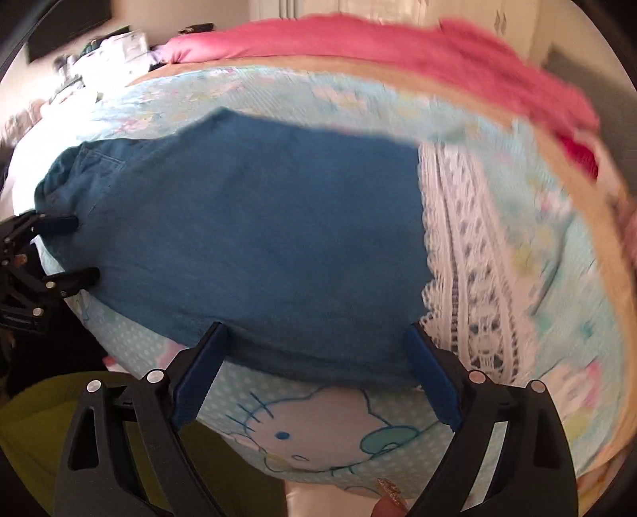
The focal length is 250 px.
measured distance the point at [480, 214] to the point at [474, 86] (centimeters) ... 74.7
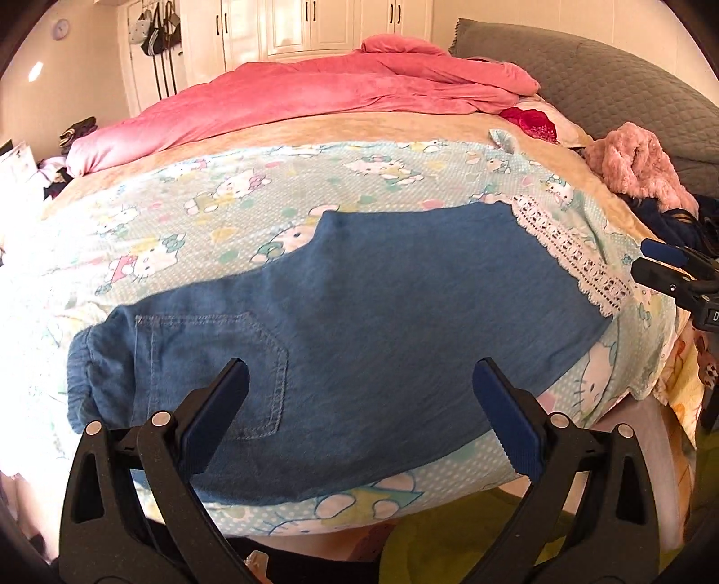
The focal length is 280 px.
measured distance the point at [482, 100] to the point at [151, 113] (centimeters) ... 118.1
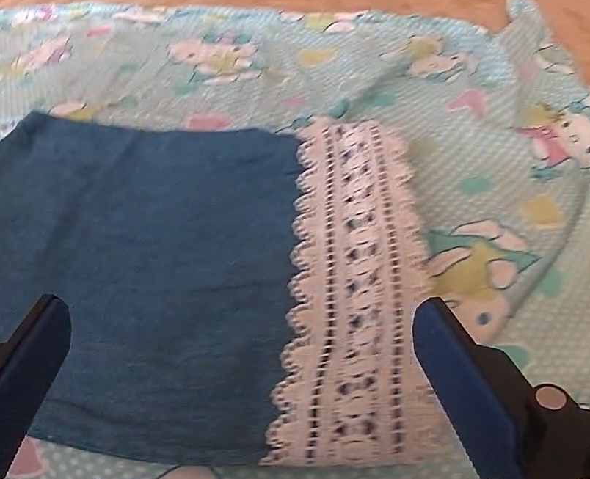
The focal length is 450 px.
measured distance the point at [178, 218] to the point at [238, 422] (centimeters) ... 12.5
